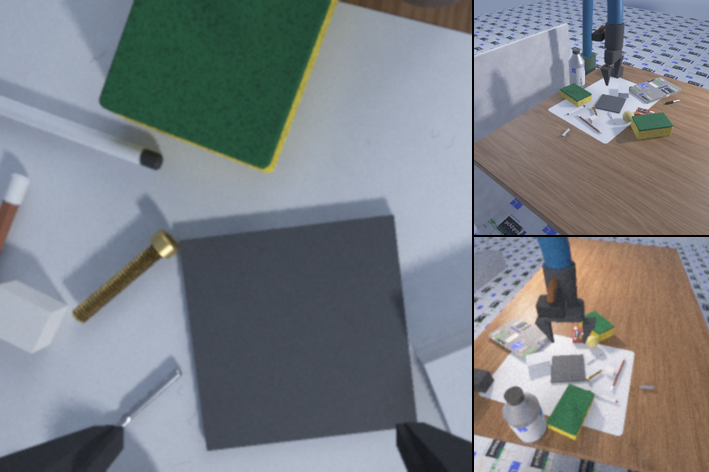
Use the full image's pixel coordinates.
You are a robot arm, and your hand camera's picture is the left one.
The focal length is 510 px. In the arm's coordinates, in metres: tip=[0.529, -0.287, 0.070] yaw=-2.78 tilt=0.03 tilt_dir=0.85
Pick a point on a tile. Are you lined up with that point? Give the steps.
Tile: pixel (299, 332)
Spot straight below the gripper: (282, 340)
Offset right in the image ≈ 0.008 m
Offset up in the image ≈ 0.004 m
Image right, in the arm's axes = (cos(yaw), sin(yaw)) = (cos(-2.78), sin(-2.78)) = (-0.935, -0.354)
Image up, in the arm's axes = (-sin(yaw), cos(yaw)) = (0.354, -0.935)
Move = offset right × image right + offset up × image up = 0.008 × (-0.935, -0.354) + 0.004 × (0.354, -0.935) = (-0.006, -0.007) m
New position = tip + move = (0.529, -0.287) + (-0.006, -0.007) = (0.523, -0.294) m
Distance to move = √((-0.006)² + (-0.007)²) = 0.009 m
Lined up (within 0.02 m)? 0.009 < 0.02, so yes
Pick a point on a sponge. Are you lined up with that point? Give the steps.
Sponge: pixel (218, 71)
Spot straight below the gripper: (282, 340)
Offset right in the image ≈ -0.023 m
Offset up in the image ≈ 0.114 m
Image right, in the arm's axes = (cos(yaw), sin(yaw)) = (cos(-2.78), sin(-2.78)) = (-0.935, -0.354)
Image up, in the arm's axes = (-sin(yaw), cos(yaw)) = (0.354, -0.935)
Move = offset right × image right + offset up × image up = -0.023 × (-0.935, -0.354) + 0.114 × (0.354, -0.935) = (0.062, -0.098) m
New position = tip + move = (0.529, -0.287) + (0.062, -0.098) = (0.591, -0.385) m
Distance to move = √(0.062² + (-0.098)²) = 0.116 m
Lined up (within 0.02 m)? 0.116 ≥ 0.02, so no
